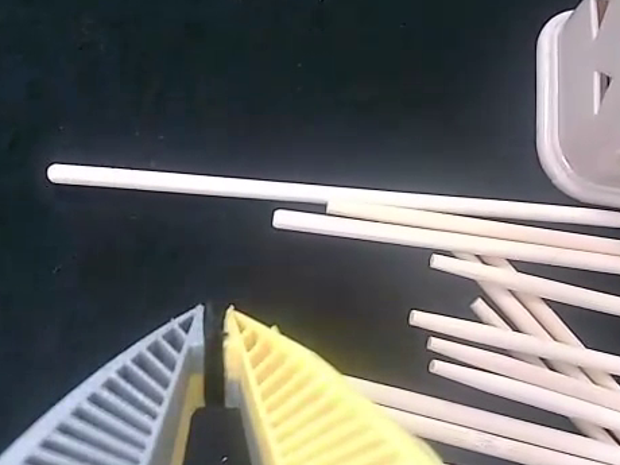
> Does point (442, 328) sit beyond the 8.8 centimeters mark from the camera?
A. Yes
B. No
A.
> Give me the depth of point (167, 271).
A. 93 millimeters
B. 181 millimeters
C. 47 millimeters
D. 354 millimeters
B.
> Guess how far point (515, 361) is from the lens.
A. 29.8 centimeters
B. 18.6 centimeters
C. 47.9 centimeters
B.
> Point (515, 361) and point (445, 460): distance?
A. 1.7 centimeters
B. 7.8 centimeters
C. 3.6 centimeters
C.
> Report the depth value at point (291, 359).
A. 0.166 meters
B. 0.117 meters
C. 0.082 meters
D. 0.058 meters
B.
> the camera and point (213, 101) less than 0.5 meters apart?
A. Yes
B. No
A.
